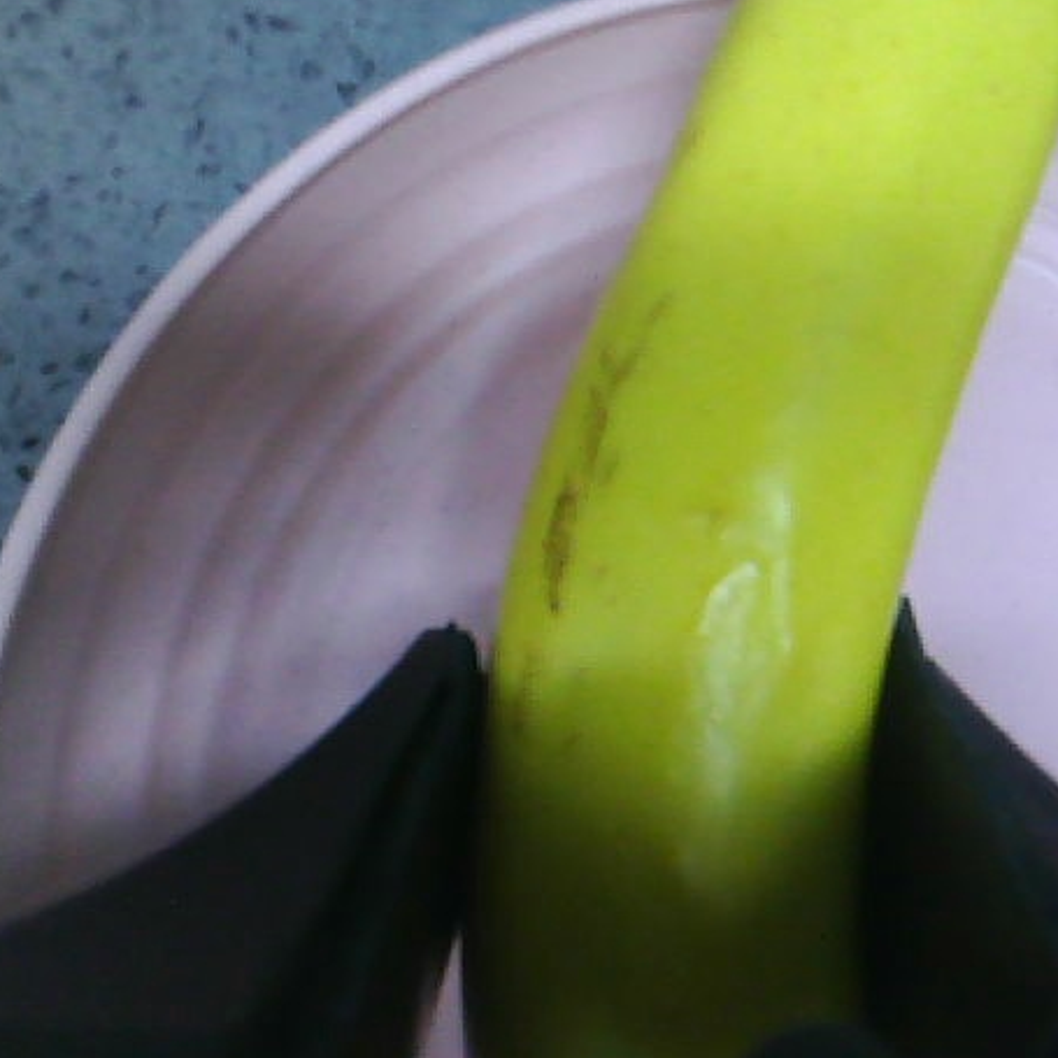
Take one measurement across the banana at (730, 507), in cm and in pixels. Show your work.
Real span ≈ 3.8 cm
Edges: (540, 463), (910, 549)
Span in the image = √((910 - 540)² + (549 - 463)²) = 380 px
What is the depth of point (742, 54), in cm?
11.7
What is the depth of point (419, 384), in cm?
14.4
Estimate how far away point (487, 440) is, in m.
0.147
